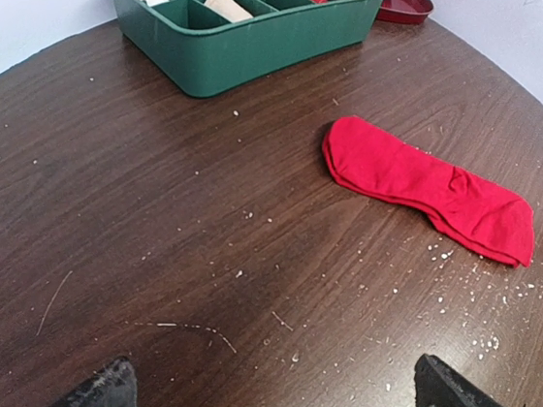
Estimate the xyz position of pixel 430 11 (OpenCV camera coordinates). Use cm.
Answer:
(31.7, -38.9, 52.6)

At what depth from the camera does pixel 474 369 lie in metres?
0.198

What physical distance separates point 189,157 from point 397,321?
0.211 m

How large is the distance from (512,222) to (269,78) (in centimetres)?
29.4

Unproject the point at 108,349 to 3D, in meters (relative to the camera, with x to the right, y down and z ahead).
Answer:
(-0.107, 0.095, 0.181)

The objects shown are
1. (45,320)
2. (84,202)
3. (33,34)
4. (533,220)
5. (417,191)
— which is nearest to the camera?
(45,320)

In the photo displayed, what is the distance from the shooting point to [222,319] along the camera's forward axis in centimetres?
20.4

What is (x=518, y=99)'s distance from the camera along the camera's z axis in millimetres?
429

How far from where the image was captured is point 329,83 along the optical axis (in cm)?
35.0

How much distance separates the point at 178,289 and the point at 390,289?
6.04 inches

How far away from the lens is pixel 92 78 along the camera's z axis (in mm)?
317

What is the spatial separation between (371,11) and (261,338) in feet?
1.287

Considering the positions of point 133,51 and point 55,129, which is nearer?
point 55,129

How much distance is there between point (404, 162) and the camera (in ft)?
0.940

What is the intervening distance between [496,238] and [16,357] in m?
0.404

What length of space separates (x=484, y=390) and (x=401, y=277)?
0.391 feet

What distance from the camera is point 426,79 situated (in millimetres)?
393

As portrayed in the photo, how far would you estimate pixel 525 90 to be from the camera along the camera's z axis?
0.458 metres

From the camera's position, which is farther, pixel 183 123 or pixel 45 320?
pixel 183 123

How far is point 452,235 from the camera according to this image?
0.842ft

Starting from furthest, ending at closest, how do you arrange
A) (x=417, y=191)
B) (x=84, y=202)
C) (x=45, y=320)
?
(x=417, y=191) → (x=84, y=202) → (x=45, y=320)

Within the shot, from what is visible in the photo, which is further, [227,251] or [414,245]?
[414,245]

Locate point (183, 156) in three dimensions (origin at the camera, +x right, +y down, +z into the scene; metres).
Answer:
(-0.075, -0.040, 0.271)
